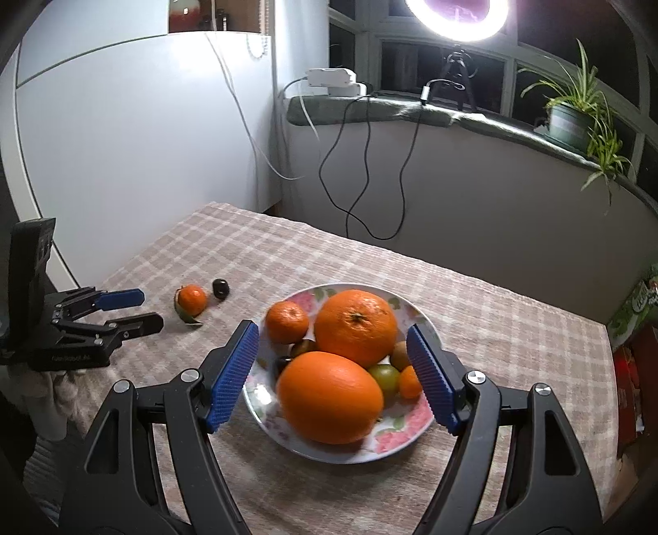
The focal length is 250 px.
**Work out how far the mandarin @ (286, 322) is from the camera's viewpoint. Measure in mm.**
Roughly 204 mm

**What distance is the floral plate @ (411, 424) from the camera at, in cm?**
Roughly 15.6 cm

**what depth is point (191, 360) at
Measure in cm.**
Roughly 22.1 cm

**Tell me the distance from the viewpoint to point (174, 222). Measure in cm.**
Roughly 46.0 cm

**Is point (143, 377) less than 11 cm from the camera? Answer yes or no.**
No

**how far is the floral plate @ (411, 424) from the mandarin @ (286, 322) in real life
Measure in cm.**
Roughly 13.2 cm

